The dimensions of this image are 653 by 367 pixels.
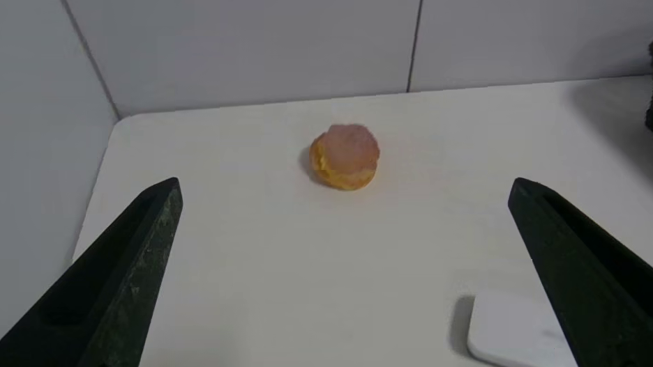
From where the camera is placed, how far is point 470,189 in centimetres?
50.4

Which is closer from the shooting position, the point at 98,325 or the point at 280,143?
the point at 98,325

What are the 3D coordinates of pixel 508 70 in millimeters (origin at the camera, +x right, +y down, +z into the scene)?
(241, -150, 612)

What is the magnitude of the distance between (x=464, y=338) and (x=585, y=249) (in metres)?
0.33

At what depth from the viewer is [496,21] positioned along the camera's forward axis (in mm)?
561

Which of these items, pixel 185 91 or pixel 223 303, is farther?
pixel 185 91

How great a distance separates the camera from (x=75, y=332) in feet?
0.23

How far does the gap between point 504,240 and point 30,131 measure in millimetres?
476

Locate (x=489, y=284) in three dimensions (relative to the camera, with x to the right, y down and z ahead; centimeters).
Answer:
(15.3, 9.6, 43.0)

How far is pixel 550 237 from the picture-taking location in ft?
0.34

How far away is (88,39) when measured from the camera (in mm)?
522

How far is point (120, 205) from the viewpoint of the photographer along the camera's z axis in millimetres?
499

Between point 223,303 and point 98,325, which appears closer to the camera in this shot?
point 98,325

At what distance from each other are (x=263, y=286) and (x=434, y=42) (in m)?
0.37

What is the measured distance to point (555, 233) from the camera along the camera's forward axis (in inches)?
4.02

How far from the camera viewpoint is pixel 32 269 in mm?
400

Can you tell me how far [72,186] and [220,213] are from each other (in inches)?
6.49

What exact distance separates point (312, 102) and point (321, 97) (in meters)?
0.01

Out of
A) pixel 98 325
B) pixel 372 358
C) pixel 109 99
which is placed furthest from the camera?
pixel 109 99

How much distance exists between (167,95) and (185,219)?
19.8cm

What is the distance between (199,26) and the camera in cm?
52.7

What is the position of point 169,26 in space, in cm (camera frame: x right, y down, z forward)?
(-18.6, -18.5, 52.3)

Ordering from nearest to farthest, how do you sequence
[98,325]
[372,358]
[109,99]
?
1. [98,325]
2. [372,358]
3. [109,99]
